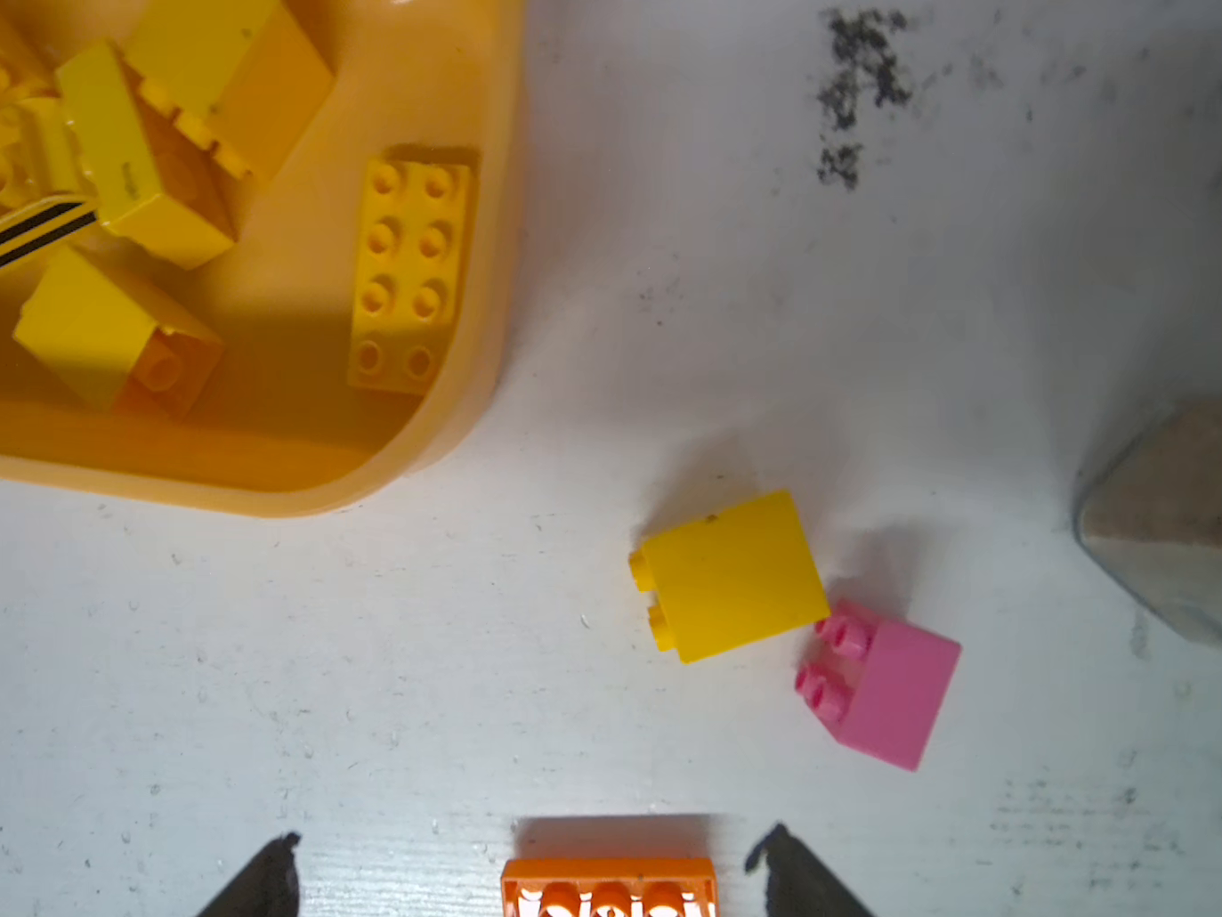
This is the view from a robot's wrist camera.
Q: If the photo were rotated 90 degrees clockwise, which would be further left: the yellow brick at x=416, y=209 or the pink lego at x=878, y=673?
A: the pink lego
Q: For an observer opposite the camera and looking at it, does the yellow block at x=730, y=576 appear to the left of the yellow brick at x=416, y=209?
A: yes
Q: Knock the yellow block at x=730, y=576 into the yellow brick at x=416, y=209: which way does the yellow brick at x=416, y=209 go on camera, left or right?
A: left
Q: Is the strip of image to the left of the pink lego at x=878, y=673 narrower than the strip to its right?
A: no
